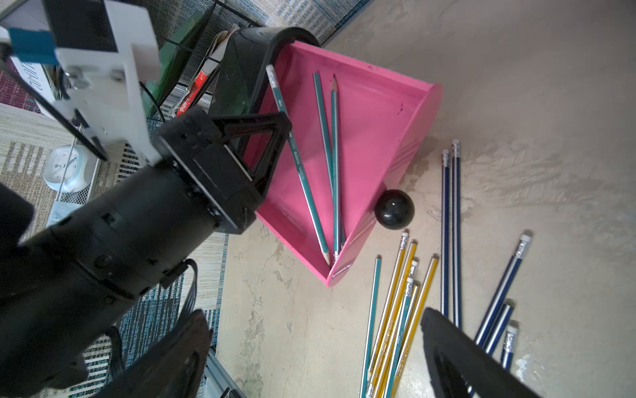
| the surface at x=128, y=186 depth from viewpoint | 4.8 inches |
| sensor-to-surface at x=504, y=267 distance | 8.0 inches |
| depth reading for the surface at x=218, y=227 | 5.7 inches |
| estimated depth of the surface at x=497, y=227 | 8.3 inches |
